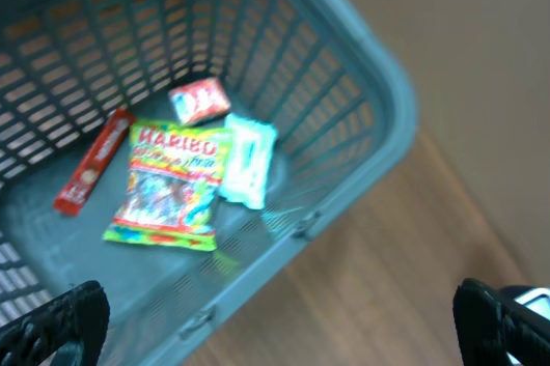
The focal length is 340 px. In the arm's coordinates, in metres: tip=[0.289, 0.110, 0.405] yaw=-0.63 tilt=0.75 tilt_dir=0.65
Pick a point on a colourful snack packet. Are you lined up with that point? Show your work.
Colourful snack packet: at (200, 101)
Spot straight below the gripper: (225, 280)
Offset right in the picture ≈ -0.027 m
Offset up in the picture ≈ 0.245 m
Picture right, in the arm's axes = (cos(yaw), sin(yaw)) = (cos(-0.63), sin(-0.63)) = (0.808, -0.589)
Picture up, in the arm's axes = (-sin(yaw), cos(yaw)) = (0.589, 0.808)
Move = offset right × picture right + offset up × picture up = -0.027 × (0.808, -0.589) + 0.245 × (0.589, 0.808) = (0.122, 0.214) m
New position = tip + move = (0.289, 0.110) + (0.122, 0.214) = (0.411, 0.324) m
Distance to move = √(0.122² + 0.214²) = 0.246 m
Lined up (within 0.02 m)? 0.246 ≥ 0.02, so no
